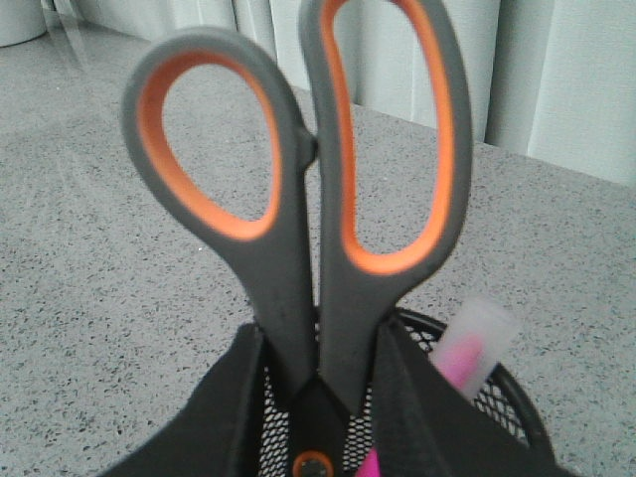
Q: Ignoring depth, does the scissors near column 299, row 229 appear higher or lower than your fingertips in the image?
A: higher
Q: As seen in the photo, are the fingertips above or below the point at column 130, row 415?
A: above
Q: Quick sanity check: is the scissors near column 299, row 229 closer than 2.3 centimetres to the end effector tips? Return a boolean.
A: false
